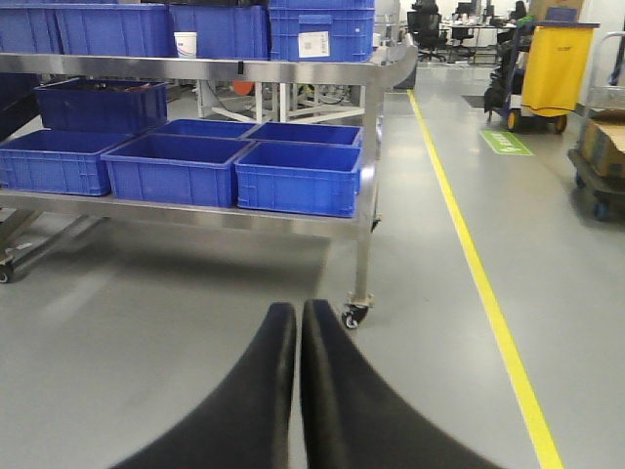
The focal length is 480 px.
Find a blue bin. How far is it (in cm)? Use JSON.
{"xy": [157, 168], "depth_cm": 163.2}
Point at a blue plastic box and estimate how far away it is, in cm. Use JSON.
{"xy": [70, 105], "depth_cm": 196.3}
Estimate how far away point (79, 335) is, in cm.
161.7
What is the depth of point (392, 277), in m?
1.99
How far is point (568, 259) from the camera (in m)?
2.17
